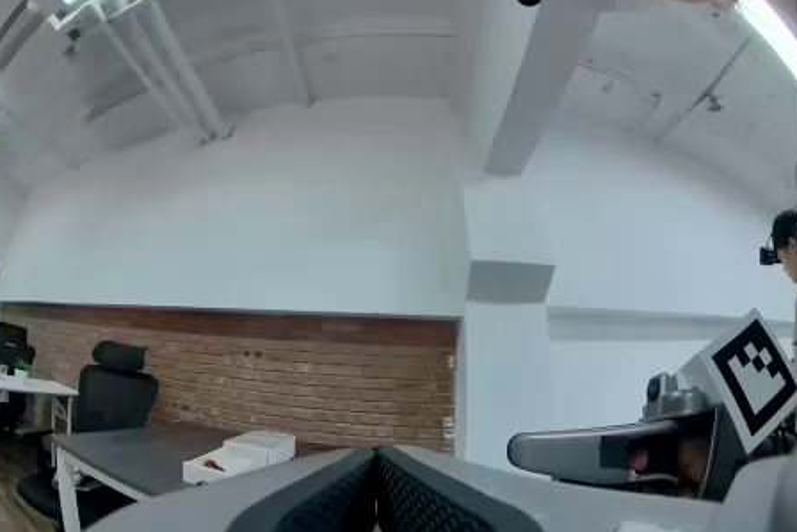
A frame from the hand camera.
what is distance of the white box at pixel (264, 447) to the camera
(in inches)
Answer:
37.7 inches
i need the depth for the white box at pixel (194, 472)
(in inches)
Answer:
24.6 inches
